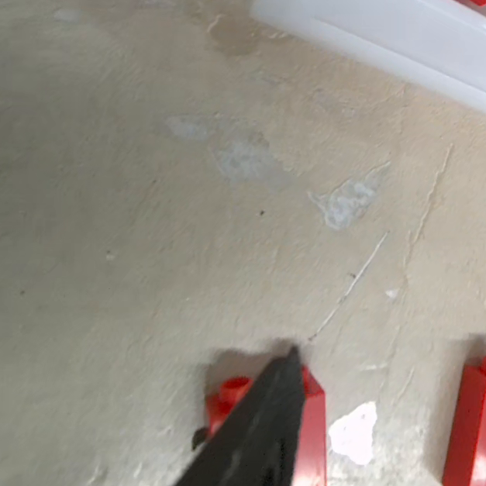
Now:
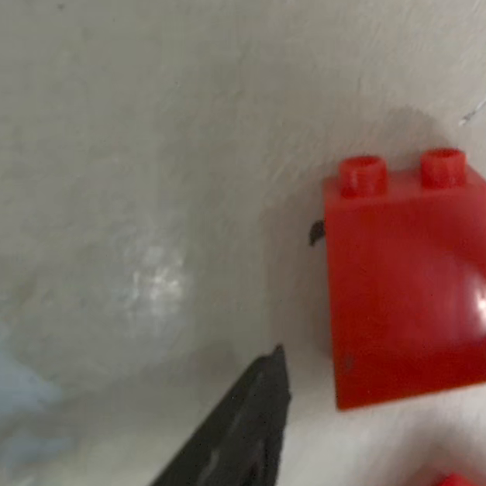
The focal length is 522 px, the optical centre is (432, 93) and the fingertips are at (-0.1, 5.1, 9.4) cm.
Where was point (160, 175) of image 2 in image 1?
[81, 410]
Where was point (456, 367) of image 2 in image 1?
out of view
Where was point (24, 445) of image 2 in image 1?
out of view
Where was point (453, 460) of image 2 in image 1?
out of view
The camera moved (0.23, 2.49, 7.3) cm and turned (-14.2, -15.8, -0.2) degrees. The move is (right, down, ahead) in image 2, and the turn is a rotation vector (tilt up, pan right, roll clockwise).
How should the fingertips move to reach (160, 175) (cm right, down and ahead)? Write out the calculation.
Same point in image 1: (81, 410)
Lens distortion: small
Corrected for the turn = (81, 410) rotated by (14.2, 15.8, 0.2) degrees = (283, 226)
Disparity in x = 283 − 160 = 123 px
Pixels from centre = 283 − 432 = -149 px
Depth = (focal length × move right − pixels from centre × move ahead) ÷ disparity = (522 × 0.23 − (-149) × 7.3) ÷ 123 = (120.06 − (-1087.7)) ÷ 123 = 1207.76 ÷ 123 = 9.8 cm
Right of the camera = (x − centre x) × depth ÷ focal length = (160 − 432) × 9.8 ÷ 522 = -5.1 cm
Down from the camera = (y − centre y) × depth ÷ focal length = (175 − 93) × 9.8 ÷ 522 = 1.5 cm
From the fingertips = (right, down, depth) − fingertips = (-5.1, 1.5, 9.8) − (-0.1, 5.1, 9.4) = (-5.0, -3.6, 0.4) cm
If I closed now, would that point be between the fingertips? no
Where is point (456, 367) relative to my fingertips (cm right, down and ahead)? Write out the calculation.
Same point in image 1: out of view, so can't triangulate
Estimated depth ≈ 10.4 cm
Right of the camera ≈ 0.5 cm
Down from the camera ≈ 5.1 cm
From the fingertips = (right, down, depth) − fingertips = (0.5, 5.1, 10.4) − (-0.1, 5.1, 9.4) = (0.6, 0.0, 1.0) cm
If I closed now, would that point be between the fingertips? maybe
